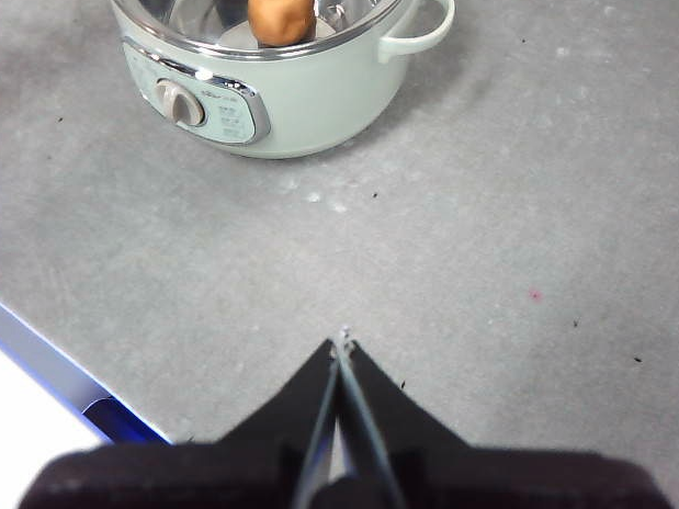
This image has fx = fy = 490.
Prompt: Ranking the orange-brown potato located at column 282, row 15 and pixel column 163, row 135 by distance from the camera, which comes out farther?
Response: Pixel column 163, row 135

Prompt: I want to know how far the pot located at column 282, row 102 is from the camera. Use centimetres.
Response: 36.1 cm

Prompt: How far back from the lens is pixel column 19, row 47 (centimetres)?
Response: 49.4 cm

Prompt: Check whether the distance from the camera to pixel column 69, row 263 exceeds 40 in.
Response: No

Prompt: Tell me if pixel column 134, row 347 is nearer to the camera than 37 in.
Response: Yes

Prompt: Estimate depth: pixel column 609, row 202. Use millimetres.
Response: 438 mm

